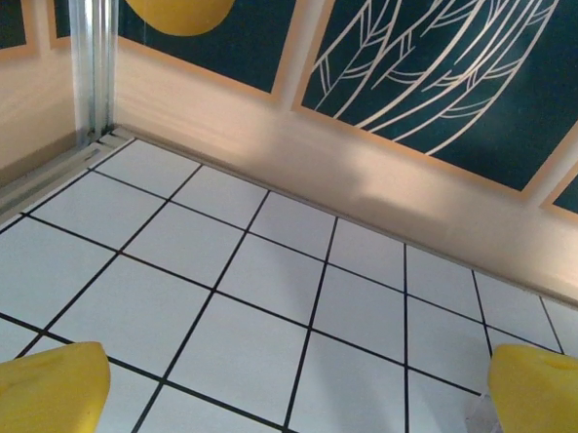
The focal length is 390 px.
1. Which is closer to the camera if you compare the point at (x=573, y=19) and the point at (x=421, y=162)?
point at (x=573, y=19)
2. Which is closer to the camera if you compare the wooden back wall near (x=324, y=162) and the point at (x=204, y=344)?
point at (x=204, y=344)
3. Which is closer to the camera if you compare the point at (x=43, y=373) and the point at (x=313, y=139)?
point at (x=43, y=373)
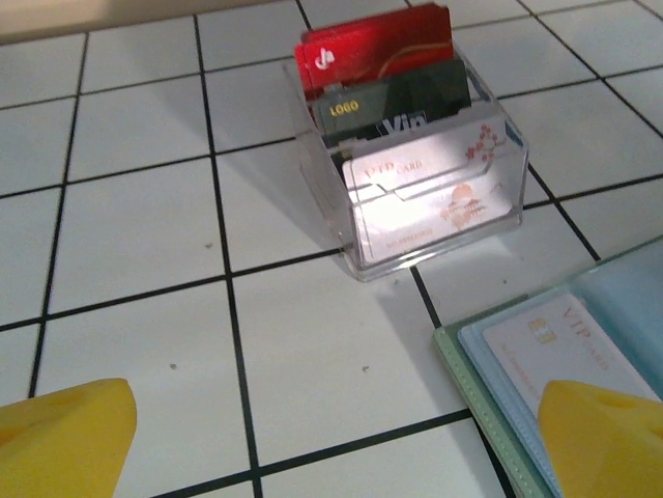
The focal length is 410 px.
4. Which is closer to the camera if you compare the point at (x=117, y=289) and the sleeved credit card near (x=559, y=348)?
sleeved credit card near (x=559, y=348)
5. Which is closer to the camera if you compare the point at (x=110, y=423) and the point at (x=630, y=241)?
point at (x=110, y=423)
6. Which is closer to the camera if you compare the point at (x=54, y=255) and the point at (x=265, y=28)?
point at (x=54, y=255)
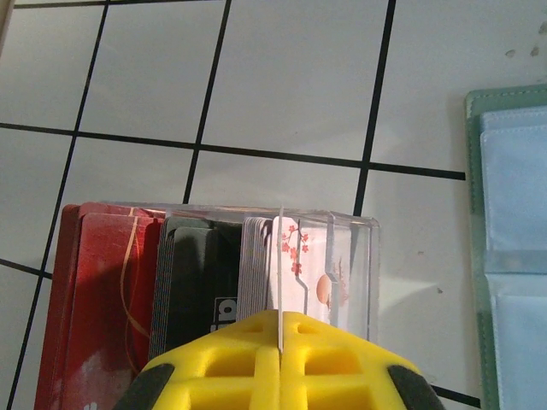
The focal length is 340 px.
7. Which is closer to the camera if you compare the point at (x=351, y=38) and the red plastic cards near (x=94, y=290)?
red plastic cards near (x=94, y=290)
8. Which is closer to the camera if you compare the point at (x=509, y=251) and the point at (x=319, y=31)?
point at (x=509, y=251)
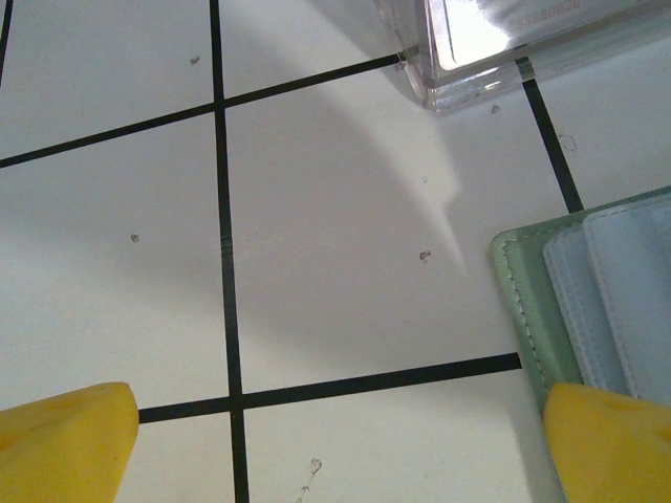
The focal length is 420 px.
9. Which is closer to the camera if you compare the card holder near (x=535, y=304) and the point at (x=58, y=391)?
card holder near (x=535, y=304)
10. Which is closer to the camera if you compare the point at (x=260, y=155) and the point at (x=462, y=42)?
point at (x=462, y=42)
